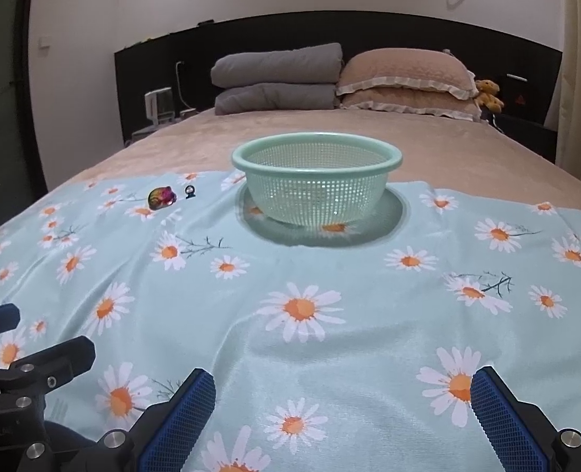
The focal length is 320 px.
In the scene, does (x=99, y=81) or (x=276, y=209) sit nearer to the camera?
(x=276, y=209)

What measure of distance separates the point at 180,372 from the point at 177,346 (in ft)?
0.08

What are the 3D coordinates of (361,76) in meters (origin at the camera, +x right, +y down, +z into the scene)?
(0.308, -0.779, 1.398)

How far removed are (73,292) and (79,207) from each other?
1.065 ft

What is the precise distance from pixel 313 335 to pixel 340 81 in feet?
4.88

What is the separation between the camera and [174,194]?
1.621ft

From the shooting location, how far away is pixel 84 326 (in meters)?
0.25

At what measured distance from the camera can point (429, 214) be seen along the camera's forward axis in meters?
0.38

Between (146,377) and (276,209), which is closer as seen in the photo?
(146,377)

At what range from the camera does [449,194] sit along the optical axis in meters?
0.42

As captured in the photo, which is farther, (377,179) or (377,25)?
(377,25)

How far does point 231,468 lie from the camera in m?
0.15

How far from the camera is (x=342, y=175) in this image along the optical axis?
1.004 ft

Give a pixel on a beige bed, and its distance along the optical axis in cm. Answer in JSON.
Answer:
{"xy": [434, 142], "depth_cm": 76.6}

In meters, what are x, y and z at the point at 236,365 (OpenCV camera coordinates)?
(-0.039, 0.087, 0.206)

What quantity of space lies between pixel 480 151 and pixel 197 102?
5.891 feet

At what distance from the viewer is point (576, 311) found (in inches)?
7.85

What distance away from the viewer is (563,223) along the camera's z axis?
1.085 feet
